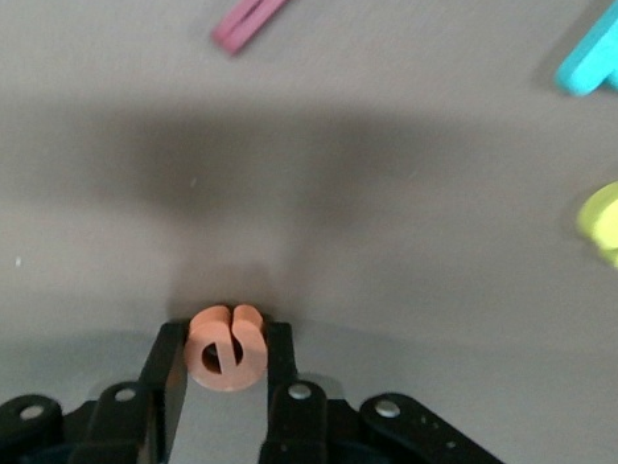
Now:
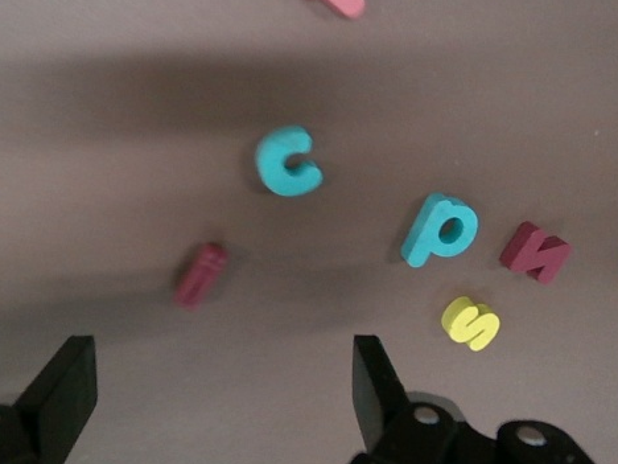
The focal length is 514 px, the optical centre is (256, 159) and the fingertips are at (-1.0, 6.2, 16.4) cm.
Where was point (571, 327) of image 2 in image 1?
out of view
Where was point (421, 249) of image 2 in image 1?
[596, 64]
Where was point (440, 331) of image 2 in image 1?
[574, 228]
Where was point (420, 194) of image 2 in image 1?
out of view
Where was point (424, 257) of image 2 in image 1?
[596, 80]
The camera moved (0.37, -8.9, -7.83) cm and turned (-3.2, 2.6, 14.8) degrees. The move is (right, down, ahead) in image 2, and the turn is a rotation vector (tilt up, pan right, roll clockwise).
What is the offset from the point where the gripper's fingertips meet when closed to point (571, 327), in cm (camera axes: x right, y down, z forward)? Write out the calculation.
In image 1: out of view, so can't triangulate
Depth ≈ 24.5 cm
Right of the camera ≈ 15.2 cm
Down from the camera ≈ 8.1 cm
Offset = (right, down, depth) − fingertips = (15.2, 8.1, 24.5) − (-1.0, 6.2, 16.4) = (16.2, 1.9, 8.1) cm
Between the fingers? no
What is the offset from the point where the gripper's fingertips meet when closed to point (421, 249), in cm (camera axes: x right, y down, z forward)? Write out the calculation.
In image 1: (596, 64)
Lens distortion: small
Without the rotation = (596, 64) rotated by (3.2, -2.6, -14.8) degrees = (530, -43)
Shift in y = -43 − 249 = -292 px
Pixels from centre = -43 − 159 = -202 px
Depth = (focal length × move down − pixels from centre × move ahead) / shift = (514 × (-8.9) − (-202) × (-7.83)) / (-292) = (-4574.6 − 1581.66) / (-292) = -6156.26 / (-292) = 21.1 cm
Right of the camera = (x − centre x) × depth / focal length = (421 − 256) × 21.1 / 514 = 6.8 cm
Down from the camera = (y − centre y) × depth / focal length = (249 − 159) × 21.1 / 514 = 3.7 cm
Offset = (right, down, depth) − fingertips = (6.8, 3.7, 21.1) − (-1.0, 6.2, 16.4) = (7.8, -2.5, 4.7) cm
Between the fingers? no
